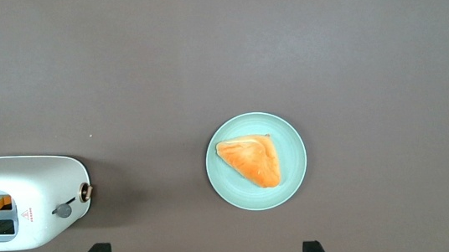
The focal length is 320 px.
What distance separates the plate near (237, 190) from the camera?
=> 66.3 cm
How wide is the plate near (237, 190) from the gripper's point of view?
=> 20.1 cm
